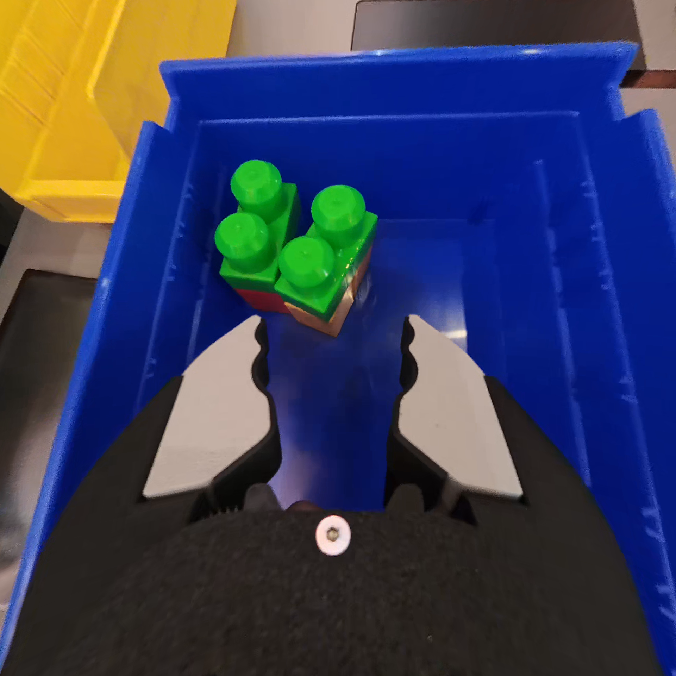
Looking through the camera, the yellow bin near [73, 110] is about 8.5 inches away.
Looking through the camera, the orange block near [329, 318] is about 6.2 inches away.
Looking through the camera, the red block near [261, 300] is about 7.3 inches away.
Looking through the camera, the point at [220, 148] is about 6.7 inches away.
